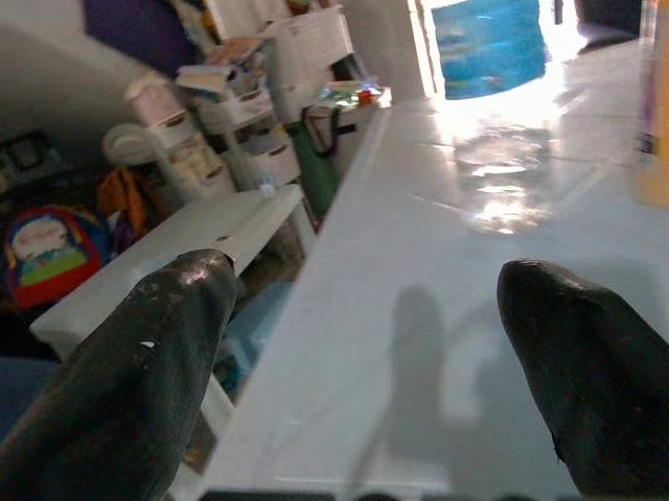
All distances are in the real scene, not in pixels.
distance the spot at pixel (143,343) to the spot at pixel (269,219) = 1094 mm.
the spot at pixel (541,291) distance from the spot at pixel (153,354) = 73 mm.
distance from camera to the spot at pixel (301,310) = 290 mm.
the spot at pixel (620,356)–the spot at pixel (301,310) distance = 237 mm.
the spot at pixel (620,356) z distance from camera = 65 mm.
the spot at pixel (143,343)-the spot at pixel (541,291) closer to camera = The spot at pixel (143,343).
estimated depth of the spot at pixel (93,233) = 1247 mm.
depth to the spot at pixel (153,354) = 65 mm.
